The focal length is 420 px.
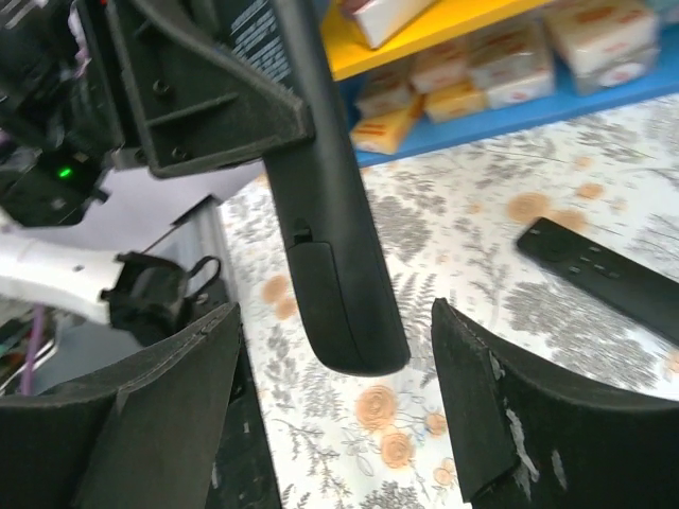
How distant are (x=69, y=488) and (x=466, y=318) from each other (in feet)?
0.34

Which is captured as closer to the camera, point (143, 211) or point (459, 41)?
point (459, 41)

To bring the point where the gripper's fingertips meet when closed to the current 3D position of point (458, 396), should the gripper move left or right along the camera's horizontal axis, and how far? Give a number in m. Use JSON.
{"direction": "right", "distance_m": 0.035}

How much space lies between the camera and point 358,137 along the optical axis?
21.65 inches

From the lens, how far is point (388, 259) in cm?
45.6

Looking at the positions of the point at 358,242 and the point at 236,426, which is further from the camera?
the point at 236,426

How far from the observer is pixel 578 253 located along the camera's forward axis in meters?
0.34

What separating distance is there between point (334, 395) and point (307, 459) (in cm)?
6.1

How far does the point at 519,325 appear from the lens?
34.5cm

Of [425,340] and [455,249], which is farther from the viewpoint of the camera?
[455,249]

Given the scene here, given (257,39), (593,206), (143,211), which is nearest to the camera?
(257,39)

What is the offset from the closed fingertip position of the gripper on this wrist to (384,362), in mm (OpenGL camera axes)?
(19, -22, -17)

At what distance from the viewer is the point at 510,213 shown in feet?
1.34

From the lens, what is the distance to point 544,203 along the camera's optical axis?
39.7cm

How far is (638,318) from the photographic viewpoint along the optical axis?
296 millimetres

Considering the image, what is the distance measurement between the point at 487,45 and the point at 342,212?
0.41 metres

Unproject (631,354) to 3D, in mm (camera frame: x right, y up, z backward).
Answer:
(207, -68, -292)

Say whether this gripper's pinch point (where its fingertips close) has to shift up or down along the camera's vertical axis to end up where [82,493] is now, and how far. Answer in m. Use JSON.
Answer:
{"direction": "down", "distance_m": 0.017}

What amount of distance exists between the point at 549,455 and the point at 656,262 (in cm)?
32.9

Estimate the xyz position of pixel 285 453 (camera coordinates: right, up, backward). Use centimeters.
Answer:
(-5.0, -18.1, -38.7)

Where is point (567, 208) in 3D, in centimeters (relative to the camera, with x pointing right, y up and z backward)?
(20.9, 4.7, -38.1)

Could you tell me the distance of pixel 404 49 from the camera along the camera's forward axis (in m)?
0.42

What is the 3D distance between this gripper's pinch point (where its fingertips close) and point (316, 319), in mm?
25

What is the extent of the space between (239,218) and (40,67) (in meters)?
0.44

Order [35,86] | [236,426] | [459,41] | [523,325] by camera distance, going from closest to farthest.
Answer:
1. [35,86]
2. [523,325]
3. [236,426]
4. [459,41]

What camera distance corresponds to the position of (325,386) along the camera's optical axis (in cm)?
40.7

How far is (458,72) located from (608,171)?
202mm
